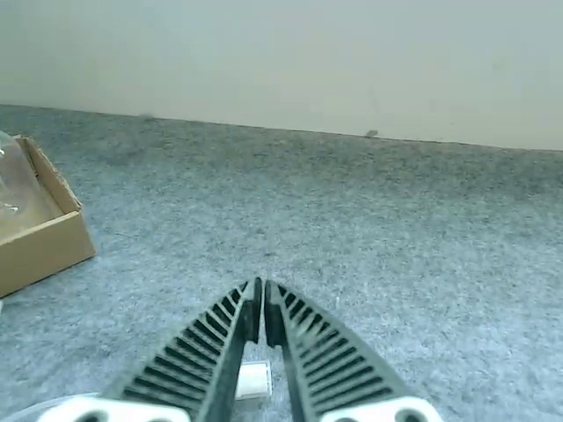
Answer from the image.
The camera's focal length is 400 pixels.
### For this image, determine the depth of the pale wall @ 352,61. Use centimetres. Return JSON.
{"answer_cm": 39.1}

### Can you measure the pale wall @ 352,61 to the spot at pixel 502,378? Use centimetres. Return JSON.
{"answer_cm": 30.1}

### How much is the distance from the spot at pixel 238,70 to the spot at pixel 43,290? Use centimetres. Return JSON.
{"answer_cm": 27.6}

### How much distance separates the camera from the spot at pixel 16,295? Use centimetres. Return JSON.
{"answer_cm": 25.9}

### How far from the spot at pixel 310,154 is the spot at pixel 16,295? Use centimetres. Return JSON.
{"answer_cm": 26.9}

